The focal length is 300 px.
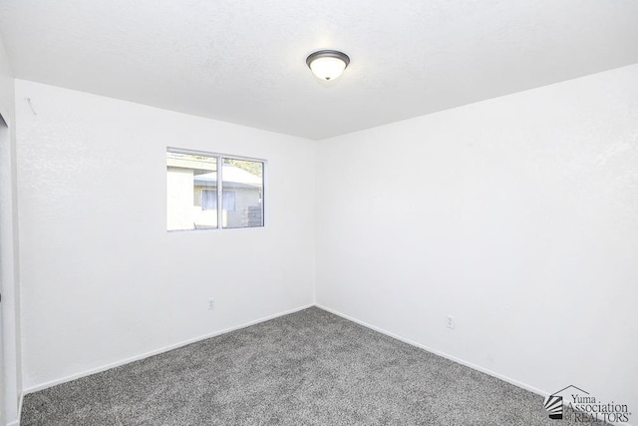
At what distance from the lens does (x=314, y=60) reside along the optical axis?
193cm

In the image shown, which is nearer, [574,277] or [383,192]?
[574,277]

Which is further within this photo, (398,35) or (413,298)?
(413,298)

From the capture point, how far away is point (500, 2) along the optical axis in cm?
146

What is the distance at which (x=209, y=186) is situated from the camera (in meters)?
3.63

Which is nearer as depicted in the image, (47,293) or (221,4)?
(221,4)

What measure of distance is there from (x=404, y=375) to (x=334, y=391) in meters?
0.69

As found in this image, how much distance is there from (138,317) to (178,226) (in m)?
0.98

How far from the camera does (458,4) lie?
1468 millimetres

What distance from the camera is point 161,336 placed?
3.14 metres

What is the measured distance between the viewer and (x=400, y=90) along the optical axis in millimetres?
2559

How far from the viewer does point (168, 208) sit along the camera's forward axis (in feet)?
10.7

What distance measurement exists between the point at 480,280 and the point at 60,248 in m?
3.74

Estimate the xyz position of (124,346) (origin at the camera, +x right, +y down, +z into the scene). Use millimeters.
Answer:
(-1874, 1284, 2900)

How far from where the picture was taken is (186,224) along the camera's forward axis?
3.40 metres

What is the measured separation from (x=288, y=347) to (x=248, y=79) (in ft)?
8.76

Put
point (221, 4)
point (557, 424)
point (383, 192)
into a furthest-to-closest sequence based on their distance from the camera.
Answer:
point (383, 192)
point (557, 424)
point (221, 4)

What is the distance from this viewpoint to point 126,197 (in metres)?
2.88

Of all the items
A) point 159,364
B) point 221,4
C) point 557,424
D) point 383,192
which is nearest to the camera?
point 221,4

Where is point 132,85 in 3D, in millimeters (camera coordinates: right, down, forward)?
(-1532, -1046, 2473)

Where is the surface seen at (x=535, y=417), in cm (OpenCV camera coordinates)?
(160, 151, 222)

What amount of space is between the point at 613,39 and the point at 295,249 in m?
3.68

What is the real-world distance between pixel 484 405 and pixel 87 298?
3.46m
